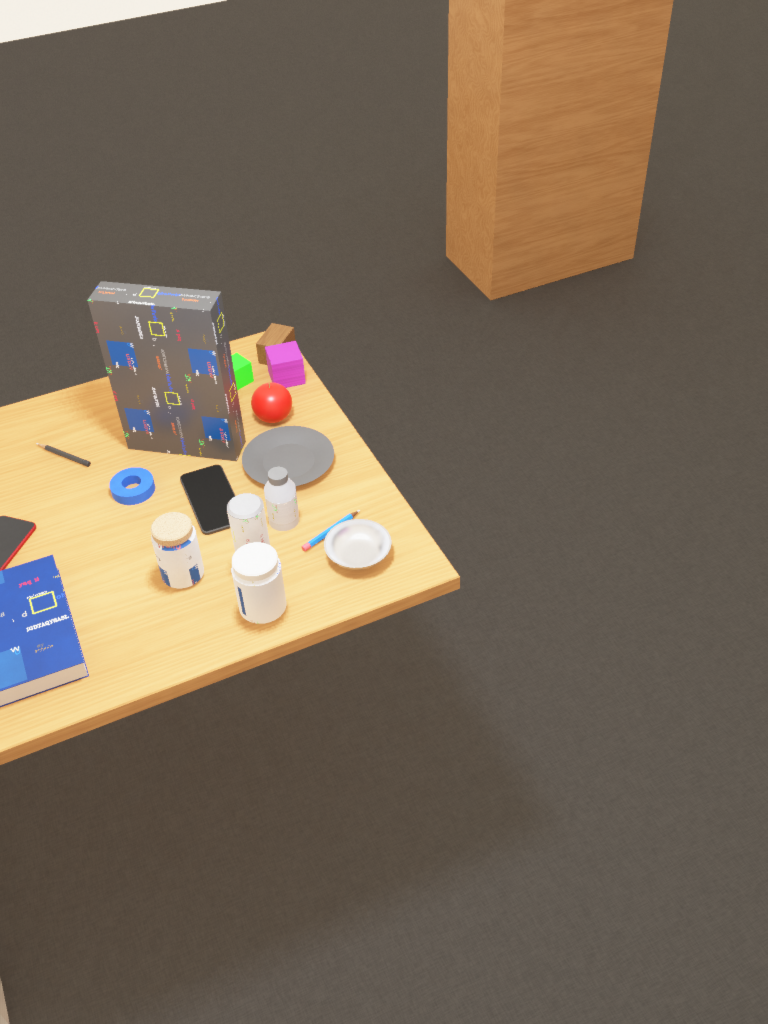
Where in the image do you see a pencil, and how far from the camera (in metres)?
(326, 531), 1.608 metres

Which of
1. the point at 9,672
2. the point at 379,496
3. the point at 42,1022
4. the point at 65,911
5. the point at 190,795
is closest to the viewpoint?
the point at 9,672

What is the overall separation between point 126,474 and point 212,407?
0.612 feet

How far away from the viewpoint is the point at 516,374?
10.127 ft

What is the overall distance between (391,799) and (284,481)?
83.6 cm

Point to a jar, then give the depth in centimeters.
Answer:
(177, 550), 148.2 centimeters

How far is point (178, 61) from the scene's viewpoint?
4.922m

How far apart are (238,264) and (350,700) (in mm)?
1889

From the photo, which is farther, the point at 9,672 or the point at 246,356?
the point at 246,356

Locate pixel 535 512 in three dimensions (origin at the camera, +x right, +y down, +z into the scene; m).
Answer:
(0.393, 0.001, 2.666)

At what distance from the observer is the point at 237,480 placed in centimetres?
171.3

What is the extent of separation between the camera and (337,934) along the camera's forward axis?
6.222ft

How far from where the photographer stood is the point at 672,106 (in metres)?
4.389

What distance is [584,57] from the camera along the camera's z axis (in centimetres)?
293.5

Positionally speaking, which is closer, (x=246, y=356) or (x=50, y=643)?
(x=50, y=643)

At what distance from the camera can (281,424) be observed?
5.952 ft

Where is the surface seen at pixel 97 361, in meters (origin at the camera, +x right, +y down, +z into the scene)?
(-0.894, -0.469, 3.202)

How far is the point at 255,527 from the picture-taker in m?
1.480

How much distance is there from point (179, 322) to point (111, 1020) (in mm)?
1216
